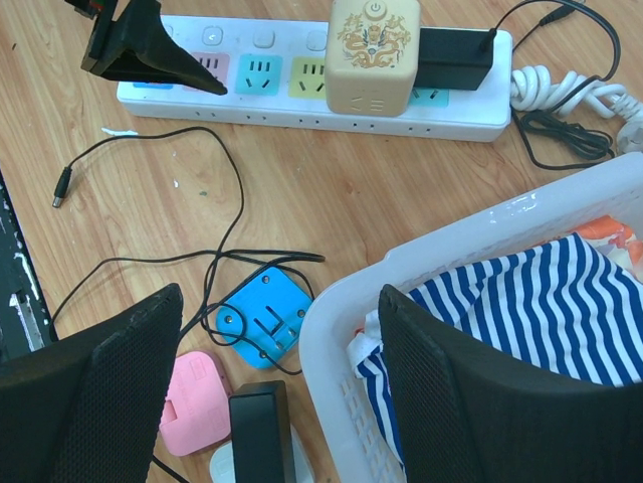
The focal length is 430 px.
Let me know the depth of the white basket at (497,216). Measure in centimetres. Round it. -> approximately 23 cm
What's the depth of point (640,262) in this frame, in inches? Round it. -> approximately 11 in
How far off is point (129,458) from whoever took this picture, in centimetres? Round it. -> approximately 10 cm
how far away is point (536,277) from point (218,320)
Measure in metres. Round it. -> approximately 0.21 m
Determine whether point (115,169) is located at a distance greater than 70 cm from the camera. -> no
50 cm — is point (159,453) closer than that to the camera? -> yes
